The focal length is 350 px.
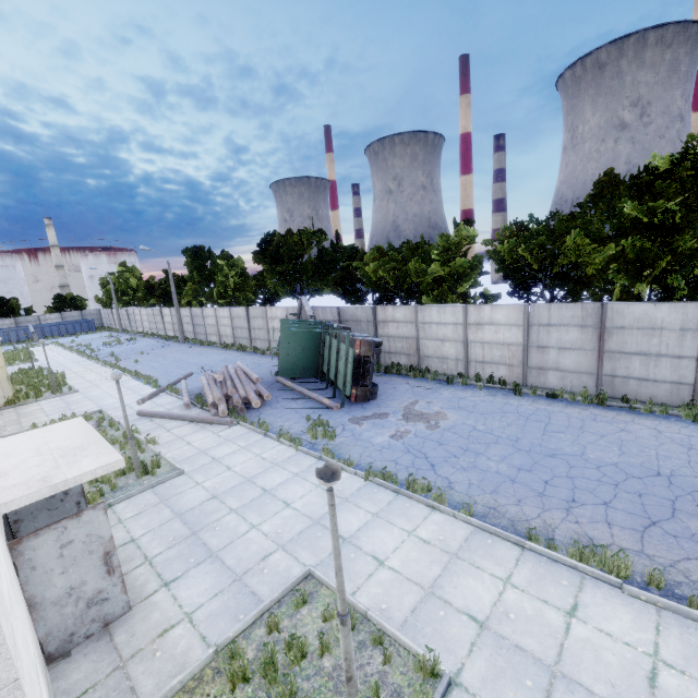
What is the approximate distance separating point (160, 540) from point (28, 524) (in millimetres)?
2485

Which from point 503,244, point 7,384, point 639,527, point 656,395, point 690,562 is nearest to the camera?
point 690,562

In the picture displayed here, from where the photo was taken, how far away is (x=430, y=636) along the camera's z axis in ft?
17.8

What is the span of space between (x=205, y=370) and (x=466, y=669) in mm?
22927

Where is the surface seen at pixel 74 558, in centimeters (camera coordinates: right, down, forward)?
(-435, 333, 554)

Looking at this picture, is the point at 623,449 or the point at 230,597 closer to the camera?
the point at 230,597

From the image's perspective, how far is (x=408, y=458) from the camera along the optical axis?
10633mm

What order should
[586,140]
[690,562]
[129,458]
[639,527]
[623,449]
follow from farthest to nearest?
[586,140] > [129,458] > [623,449] > [639,527] > [690,562]

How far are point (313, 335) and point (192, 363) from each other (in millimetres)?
12819

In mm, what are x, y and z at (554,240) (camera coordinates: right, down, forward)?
(11643, -6146, 19766)

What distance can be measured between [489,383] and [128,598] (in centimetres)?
1479

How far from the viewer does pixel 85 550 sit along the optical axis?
5.64m

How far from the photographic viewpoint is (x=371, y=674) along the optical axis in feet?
16.3

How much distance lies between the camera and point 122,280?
57.6 metres

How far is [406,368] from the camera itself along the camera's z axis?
792 inches

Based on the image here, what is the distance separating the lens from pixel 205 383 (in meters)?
18.6

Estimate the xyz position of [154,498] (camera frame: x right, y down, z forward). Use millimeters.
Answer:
(-5408, 4166, 9695)

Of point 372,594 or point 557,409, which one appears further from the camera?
point 557,409

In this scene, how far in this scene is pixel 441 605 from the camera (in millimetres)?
5898

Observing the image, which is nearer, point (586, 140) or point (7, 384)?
point (7, 384)

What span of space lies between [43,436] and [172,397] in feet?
41.7

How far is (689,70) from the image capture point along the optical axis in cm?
6425

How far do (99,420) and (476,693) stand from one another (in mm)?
17213
